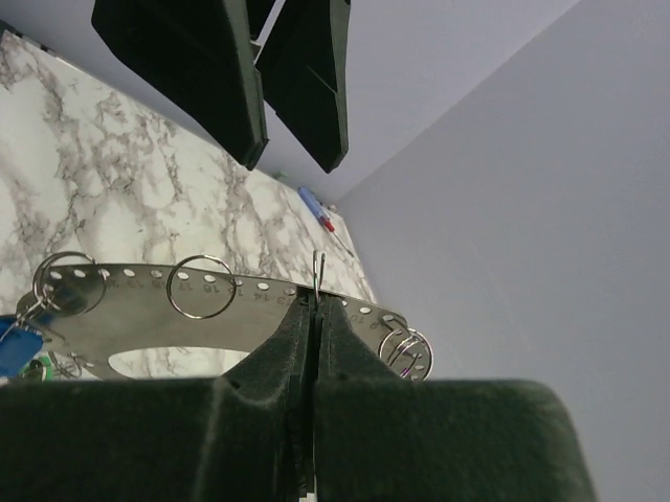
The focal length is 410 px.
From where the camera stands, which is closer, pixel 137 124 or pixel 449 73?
pixel 137 124

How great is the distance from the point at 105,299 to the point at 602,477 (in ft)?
2.34

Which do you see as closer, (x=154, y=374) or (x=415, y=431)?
(x=415, y=431)

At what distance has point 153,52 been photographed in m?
0.16

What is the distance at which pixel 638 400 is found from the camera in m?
0.59

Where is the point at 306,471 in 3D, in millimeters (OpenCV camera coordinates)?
(-5, 34, 64)

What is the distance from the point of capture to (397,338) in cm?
16.3

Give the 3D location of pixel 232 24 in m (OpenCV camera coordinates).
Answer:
(-0.036, -0.079, 0.140)

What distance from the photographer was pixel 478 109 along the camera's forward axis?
88.8 cm

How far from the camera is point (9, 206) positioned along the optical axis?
38.6 centimetres

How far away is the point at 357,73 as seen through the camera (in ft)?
2.58

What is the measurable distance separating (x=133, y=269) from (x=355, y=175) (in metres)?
0.89

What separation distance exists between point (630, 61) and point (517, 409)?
0.92 m

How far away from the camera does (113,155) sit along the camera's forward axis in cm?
53.1

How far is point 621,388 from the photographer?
0.60 m

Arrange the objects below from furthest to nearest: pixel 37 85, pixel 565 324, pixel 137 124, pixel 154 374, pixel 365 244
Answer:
1. pixel 365 244
2. pixel 565 324
3. pixel 137 124
4. pixel 37 85
5. pixel 154 374

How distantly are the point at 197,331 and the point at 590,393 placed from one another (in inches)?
26.13
